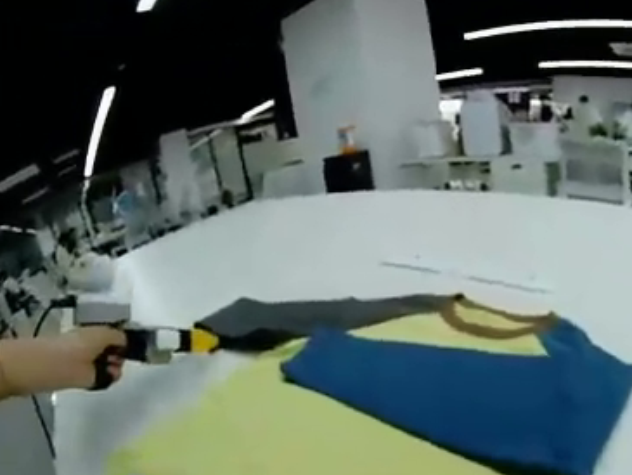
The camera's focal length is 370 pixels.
**Question:** Can you see whether the spot at pixel (400, 461) or the spot at pixel (336, 236) is farther from the camera?
**Answer:** the spot at pixel (336, 236)

**Question:** distance camera the spot at pixel (548, 89)
Spell it out.
**Answer:** five hundred six centimetres

**Question:** What depth would a depth sensor at the camera report for the spot at pixel (494, 136)? Spell it out.
**Answer:** two hundred twenty-eight centimetres

**Question:** For the spot at pixel (603, 326) and the spot at pixel (295, 266), which is farther from the camera?
**Answer:** the spot at pixel (295, 266)

**Question:** How far is the spot at pixel (108, 468) from where the picture was taken? Spell it out.
**Answer:** twenty-six centimetres

